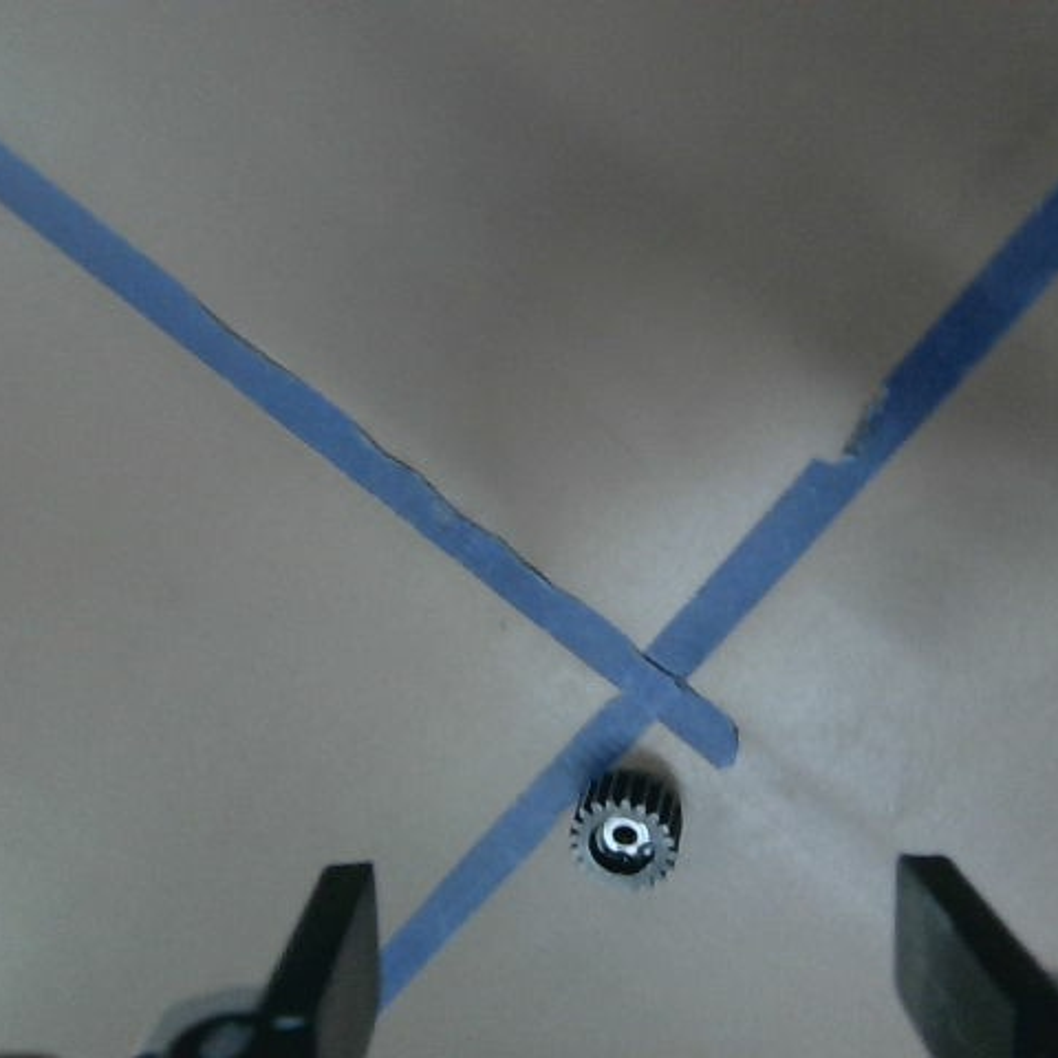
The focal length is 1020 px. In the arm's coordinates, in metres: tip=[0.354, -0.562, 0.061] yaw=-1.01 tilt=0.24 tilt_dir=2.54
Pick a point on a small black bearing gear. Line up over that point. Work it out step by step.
Small black bearing gear: at (627, 827)
Where the gripper would land: (679, 737)
Offset right in the picture: about -0.011 m
Offset up in the picture: about -0.021 m
Picture right, in the arm's axes = (cos(yaw), sin(yaw)) = (cos(-1.01), sin(-1.01)) = (0.532, -0.847)
Picture up, in the arm's axes = (-sin(yaw), cos(yaw)) = (0.847, 0.532)
Move = offset right * picture right + offset up * picture up = -0.011 * (0.532, -0.847) + (-0.021) * (0.847, 0.532) = (-0.024, -0.002) m
New position = tip + move = (0.354, -0.562) + (-0.024, -0.002) = (0.330, -0.564) m
Distance to move = sqrt((-0.024)^2 + (-0.002)^2) = 0.024 m
Lined up before moving (within 0.02 m)? 0.024 >= 0.02, so no
